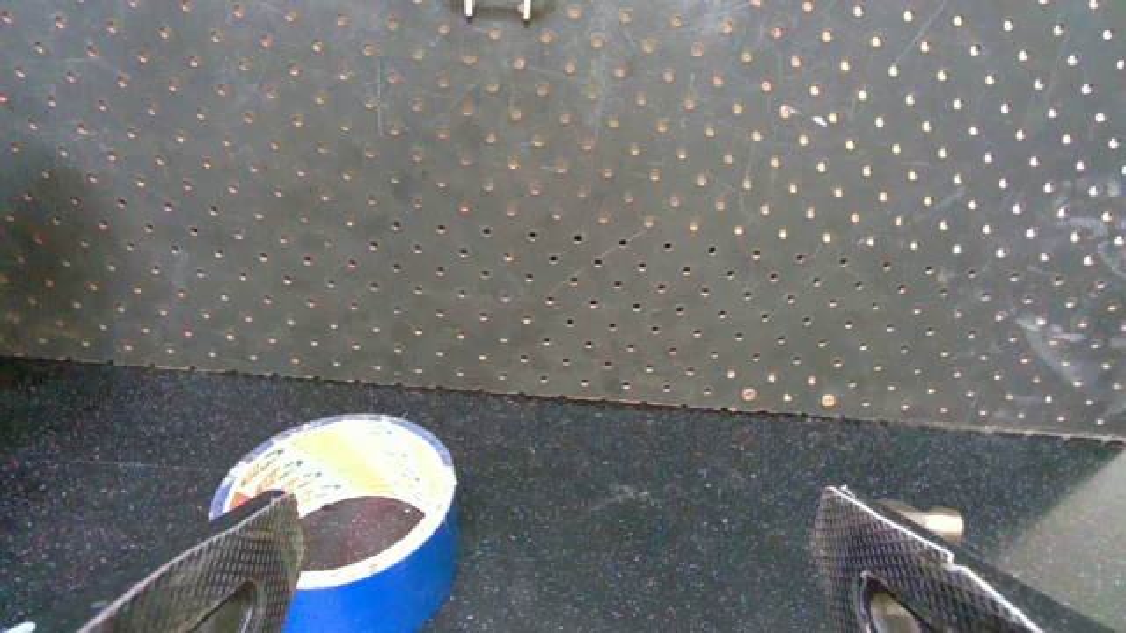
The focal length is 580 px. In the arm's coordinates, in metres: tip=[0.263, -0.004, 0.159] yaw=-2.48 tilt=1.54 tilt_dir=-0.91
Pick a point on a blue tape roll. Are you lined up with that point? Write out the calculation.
Blue tape roll: pixel (343, 510)
Going straight down, the gripper lands: below the picture
Gap right in the picture ~ -0.095 m
Gap up in the picture ~ 0.124 m
Picture right, in the arm's axes = (cos(yaw), sin(yaw)) = (cos(-2.48), sin(-2.48)) = (-0.789, -0.614)
Picture up, in the arm's axes = (-sin(yaw), cos(yaw)) = (0.614, -0.789)
Move = gap right * picture right + gap up * picture up = -0.095 * (-0.789, -0.614) + 0.124 * (0.614, -0.789) = (0.151, -0.040) m
Target = tip + move = (0.263, -0.004) + (0.151, -0.040) = (0.414, -0.044) m
Length of the move = sqrt(0.151**2 + (-0.040)**2) = 0.156 m
Lined up (within 0.02 m)? 0.156 >= 0.02, so no
